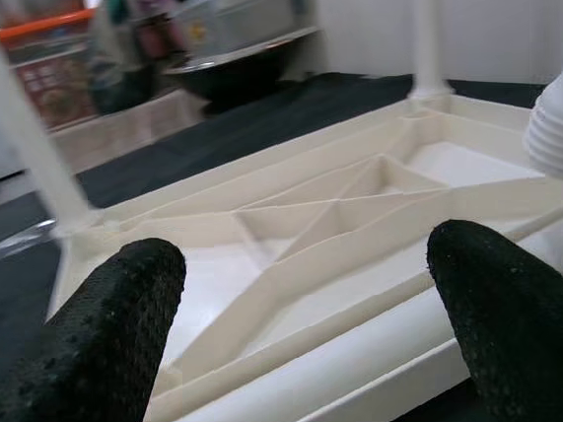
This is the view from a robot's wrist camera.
lens-to-pixel (242, 105) distance ... 30 inches
pixel (432, 81) → pixel (286, 22) length ... 19 inches
depth of pixel (432, 81) ... 19 inches
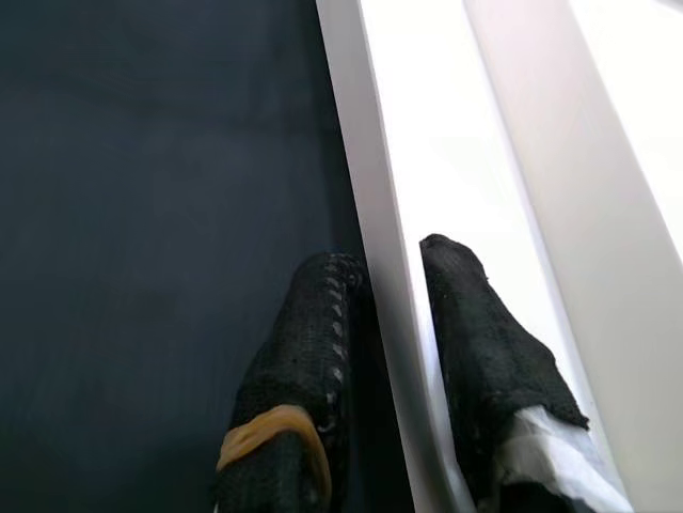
lens-to-pixel (93, 162) distance ... 5 inches
pixel (437, 322) → pixel (6, 170) length ... 5 inches
depth of pixel (437, 322) ... 3 inches
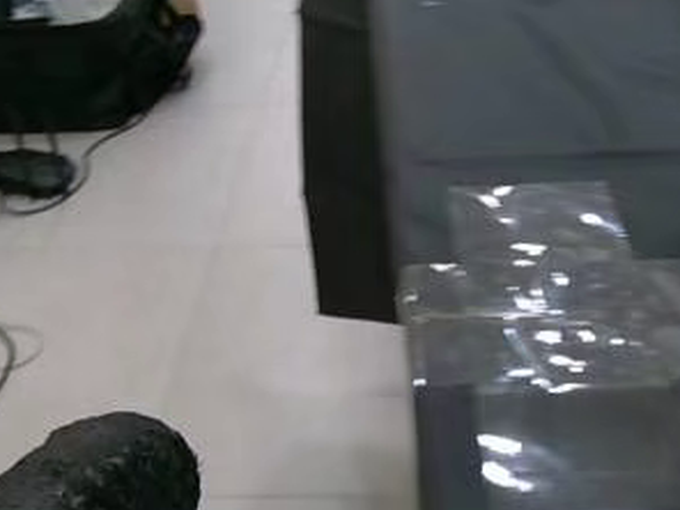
lens-to-pixel (483, 263) distance ... 13 inches
pixel (518, 387) → pixel (446, 99) length ... 7 inches
depth of pixel (403, 184) ... 15 inches
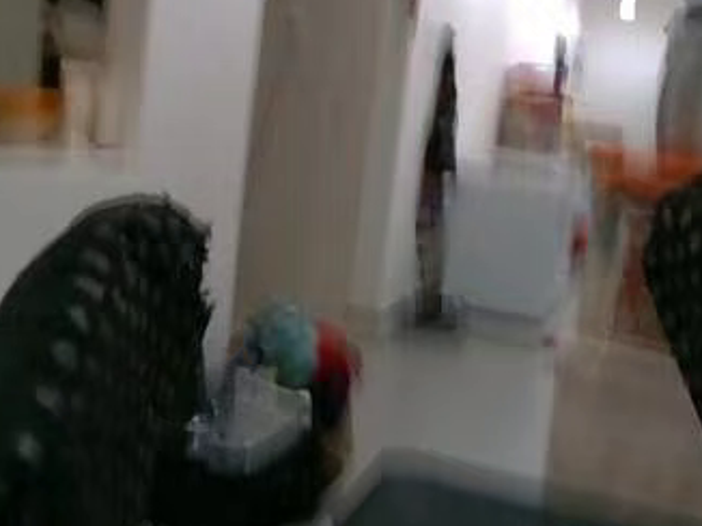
lens-to-pixel (141, 358) distance ... 3 inches
depth of pixel (136, 324) ... 3 inches
